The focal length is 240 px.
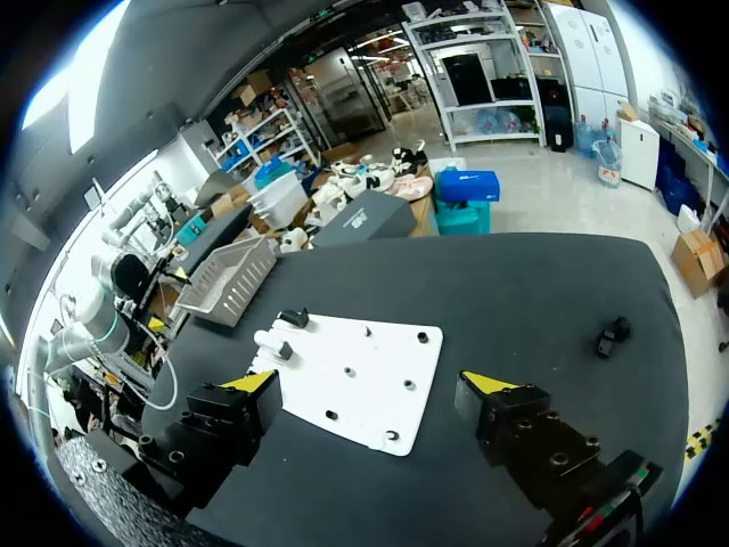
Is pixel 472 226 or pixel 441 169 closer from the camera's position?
pixel 472 226

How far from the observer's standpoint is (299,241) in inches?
43.51

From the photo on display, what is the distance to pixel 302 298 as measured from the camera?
45.0cm

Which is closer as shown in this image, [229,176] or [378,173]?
[378,173]

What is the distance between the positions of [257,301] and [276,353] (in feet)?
0.73

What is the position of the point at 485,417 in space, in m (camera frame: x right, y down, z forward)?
(0.042, 0.047, 0.069)

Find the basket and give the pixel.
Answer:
(227,279)

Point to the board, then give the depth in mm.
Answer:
(365, 376), 281 mm

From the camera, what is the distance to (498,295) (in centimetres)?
28.5

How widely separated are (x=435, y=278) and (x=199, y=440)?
34.1 centimetres

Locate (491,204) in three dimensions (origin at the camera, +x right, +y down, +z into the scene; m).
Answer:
(0.949, -0.636, 1.625)

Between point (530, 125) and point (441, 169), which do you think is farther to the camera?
point (530, 125)

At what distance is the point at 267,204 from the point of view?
1640mm

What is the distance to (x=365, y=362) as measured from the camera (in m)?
0.29

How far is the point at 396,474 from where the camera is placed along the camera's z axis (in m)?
0.19

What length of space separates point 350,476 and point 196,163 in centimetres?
542.9

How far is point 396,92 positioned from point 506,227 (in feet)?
16.02

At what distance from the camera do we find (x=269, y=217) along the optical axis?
5.676ft

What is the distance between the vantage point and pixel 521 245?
1.048 ft
